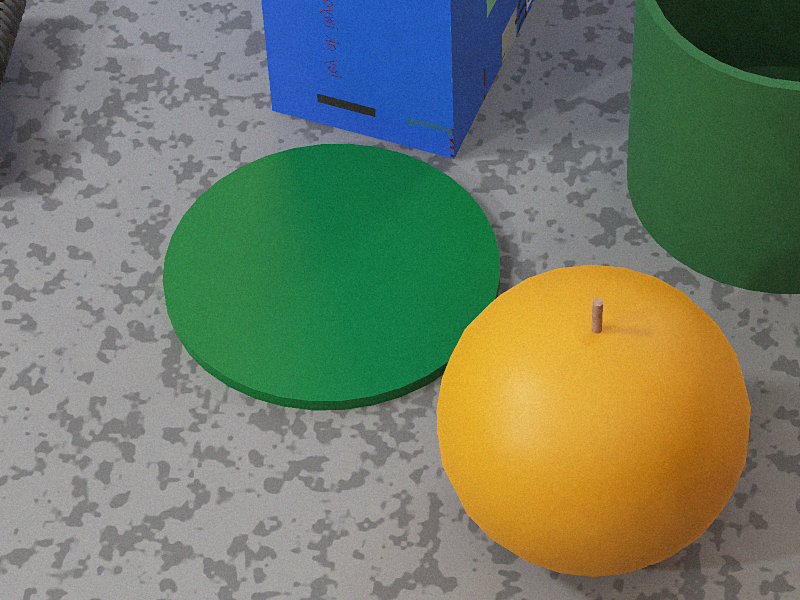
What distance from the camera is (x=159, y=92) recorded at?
775 mm

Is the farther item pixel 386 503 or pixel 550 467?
pixel 386 503

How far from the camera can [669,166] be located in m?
0.704

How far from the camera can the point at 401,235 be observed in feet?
2.398

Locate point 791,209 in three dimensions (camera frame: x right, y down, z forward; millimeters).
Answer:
(103, -24, 692)

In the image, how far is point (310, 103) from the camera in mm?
759

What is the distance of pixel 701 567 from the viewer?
66.3cm

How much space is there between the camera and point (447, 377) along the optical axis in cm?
64.1

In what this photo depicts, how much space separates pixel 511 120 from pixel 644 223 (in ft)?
0.181

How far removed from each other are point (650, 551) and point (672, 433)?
32mm

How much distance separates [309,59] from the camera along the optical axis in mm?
744

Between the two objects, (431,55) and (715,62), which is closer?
(715,62)

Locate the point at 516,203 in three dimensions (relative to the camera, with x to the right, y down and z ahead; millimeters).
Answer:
(33, -27, 743)

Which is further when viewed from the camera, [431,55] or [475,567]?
[431,55]

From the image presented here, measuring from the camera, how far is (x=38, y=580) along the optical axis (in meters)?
0.667

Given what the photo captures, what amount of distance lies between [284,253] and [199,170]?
4.4cm

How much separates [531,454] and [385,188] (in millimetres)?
148
